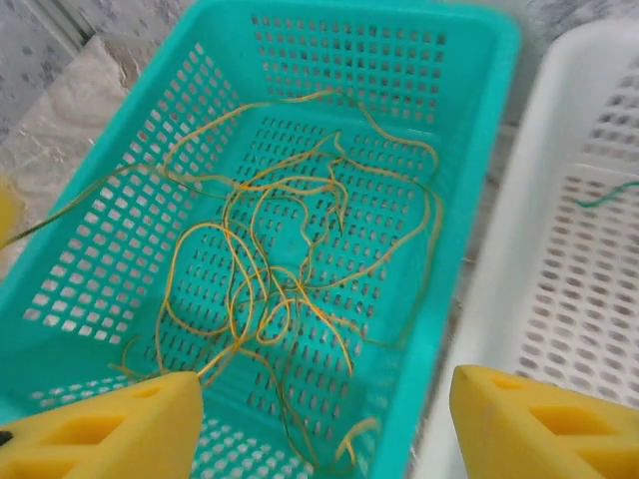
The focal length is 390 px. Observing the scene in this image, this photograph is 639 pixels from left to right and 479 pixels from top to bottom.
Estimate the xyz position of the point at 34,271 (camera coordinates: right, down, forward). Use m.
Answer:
(-0.187, 0.021, 0.251)

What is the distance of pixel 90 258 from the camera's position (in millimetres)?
283

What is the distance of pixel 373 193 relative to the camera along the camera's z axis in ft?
1.100

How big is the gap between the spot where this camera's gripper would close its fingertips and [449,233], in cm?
13.5

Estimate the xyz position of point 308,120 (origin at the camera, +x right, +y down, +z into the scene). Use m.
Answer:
(-0.013, -0.117, 0.380)

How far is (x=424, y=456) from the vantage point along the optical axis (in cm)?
16.6

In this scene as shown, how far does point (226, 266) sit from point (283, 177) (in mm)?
98

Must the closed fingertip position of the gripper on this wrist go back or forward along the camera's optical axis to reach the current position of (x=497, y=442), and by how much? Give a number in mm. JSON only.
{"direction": "back", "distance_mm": 22}

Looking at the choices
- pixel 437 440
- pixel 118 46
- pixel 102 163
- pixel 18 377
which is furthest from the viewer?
pixel 118 46

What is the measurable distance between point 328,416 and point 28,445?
0.770ft

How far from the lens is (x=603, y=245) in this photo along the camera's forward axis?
0.281 m

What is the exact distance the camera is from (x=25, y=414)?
0.685ft

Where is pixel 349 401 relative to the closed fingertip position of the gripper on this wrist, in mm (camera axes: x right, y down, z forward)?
(19, 78, 179)

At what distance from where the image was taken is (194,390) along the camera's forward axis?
0.091 metres

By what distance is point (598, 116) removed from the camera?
277mm

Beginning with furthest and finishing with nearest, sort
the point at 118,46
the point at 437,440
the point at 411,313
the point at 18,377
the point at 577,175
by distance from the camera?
the point at 118,46 > the point at 577,175 > the point at 18,377 > the point at 411,313 > the point at 437,440

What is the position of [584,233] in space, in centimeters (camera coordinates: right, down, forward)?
(19.6, -0.5, 28.8)

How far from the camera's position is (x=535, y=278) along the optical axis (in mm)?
279

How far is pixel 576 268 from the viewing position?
11.02 inches

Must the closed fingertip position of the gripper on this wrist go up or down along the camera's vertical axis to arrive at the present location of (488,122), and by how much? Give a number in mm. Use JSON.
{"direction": "up", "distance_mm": 104}

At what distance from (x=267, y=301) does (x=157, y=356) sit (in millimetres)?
100

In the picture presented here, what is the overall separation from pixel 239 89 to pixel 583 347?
0.355m

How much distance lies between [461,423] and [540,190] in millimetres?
221

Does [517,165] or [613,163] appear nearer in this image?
[517,165]

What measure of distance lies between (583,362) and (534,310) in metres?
0.042

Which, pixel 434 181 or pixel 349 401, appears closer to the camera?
pixel 349 401
